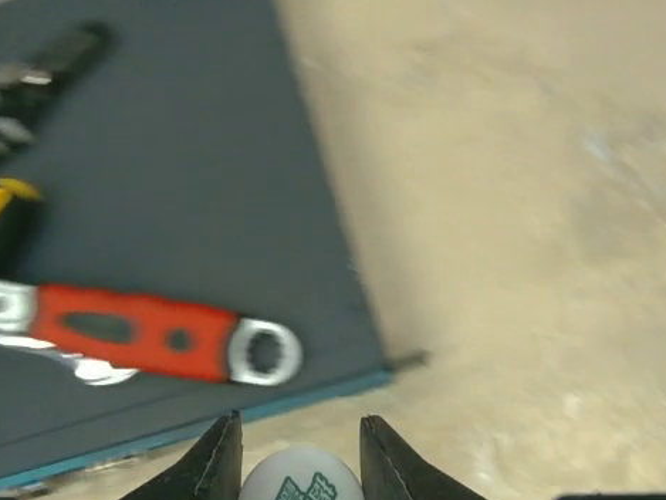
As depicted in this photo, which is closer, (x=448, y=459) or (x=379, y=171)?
(x=448, y=459)

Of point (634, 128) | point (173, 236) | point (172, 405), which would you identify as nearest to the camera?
point (172, 405)

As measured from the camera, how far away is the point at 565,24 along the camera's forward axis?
367mm

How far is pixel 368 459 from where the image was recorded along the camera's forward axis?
4.47 inches

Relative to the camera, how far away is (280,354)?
0.937ft

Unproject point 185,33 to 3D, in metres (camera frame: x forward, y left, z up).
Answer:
(0.352, 0.084, 0.122)

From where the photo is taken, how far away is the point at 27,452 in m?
0.294

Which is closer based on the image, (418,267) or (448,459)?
(448,459)

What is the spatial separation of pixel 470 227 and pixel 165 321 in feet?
0.554

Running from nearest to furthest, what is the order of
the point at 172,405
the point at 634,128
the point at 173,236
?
1. the point at 172,405
2. the point at 173,236
3. the point at 634,128

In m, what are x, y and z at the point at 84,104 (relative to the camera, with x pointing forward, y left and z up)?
(0.348, 0.141, 0.082)

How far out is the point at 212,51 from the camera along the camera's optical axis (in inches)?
13.62

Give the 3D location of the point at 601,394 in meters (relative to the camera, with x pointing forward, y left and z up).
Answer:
(0.305, -0.133, -0.072)

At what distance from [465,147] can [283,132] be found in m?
0.104

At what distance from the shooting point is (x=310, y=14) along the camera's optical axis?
1.296ft

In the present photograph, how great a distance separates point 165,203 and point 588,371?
23.2 centimetres

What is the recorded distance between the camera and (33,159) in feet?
1.123

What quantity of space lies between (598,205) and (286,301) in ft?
0.572

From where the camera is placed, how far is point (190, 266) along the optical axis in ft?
1.017

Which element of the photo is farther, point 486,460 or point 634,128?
point 634,128

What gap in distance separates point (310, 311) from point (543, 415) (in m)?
0.128

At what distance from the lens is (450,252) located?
0.337 m

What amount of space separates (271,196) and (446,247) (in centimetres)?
9.9
